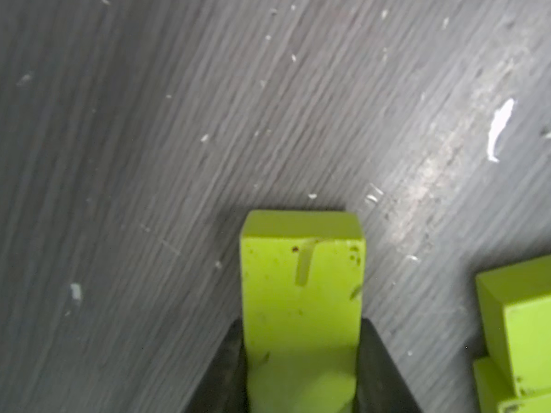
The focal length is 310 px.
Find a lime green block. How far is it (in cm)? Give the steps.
Pixel: (301, 249)
Endpoints: (243, 324), (359, 326)
Span in pixels = √((359 − 243)² + (326 − 324)²) = 116 px
True span ≈ 2.9 cm
Depth = focal length × true span / span in pixels = 310 × 2.9 / 116 = 7.8 cm
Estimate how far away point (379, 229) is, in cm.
8.8
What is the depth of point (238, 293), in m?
0.093
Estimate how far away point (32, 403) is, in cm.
10.6
